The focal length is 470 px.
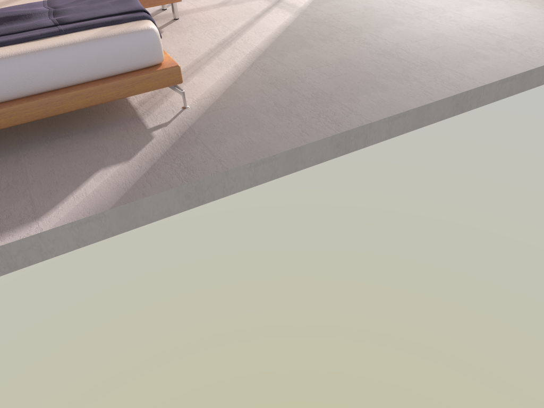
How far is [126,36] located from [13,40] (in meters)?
0.64

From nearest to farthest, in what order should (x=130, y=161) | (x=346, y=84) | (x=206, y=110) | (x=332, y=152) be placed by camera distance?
1. (x=130, y=161)
2. (x=332, y=152)
3. (x=206, y=110)
4. (x=346, y=84)

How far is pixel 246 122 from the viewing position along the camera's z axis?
3058 millimetres

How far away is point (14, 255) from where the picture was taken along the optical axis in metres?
2.30

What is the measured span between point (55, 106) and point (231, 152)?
3.63 ft

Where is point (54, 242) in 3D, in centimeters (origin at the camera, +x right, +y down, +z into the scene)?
(-109, 19, 237)

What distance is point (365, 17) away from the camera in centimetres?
460

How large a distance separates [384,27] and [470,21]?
80 centimetres

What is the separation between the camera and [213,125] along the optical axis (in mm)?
3052

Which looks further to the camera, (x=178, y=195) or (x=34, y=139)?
(x=34, y=139)

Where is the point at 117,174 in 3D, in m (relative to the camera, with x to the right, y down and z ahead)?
(-0.87, -0.17, 2.66)

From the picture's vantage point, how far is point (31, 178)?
8.78 ft

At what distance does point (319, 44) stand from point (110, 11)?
5.83 feet

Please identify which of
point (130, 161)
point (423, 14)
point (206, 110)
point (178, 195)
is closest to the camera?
point (178, 195)

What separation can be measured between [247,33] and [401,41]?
1400 mm

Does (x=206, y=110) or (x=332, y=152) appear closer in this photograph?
(x=332, y=152)

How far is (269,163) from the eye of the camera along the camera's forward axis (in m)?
2.76

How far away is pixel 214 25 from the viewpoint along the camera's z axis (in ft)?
15.2

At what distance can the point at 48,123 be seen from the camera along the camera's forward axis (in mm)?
3187

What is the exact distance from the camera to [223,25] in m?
4.62

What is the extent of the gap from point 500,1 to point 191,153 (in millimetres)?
3859

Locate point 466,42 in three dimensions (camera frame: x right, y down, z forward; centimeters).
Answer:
(163, -136, 396)
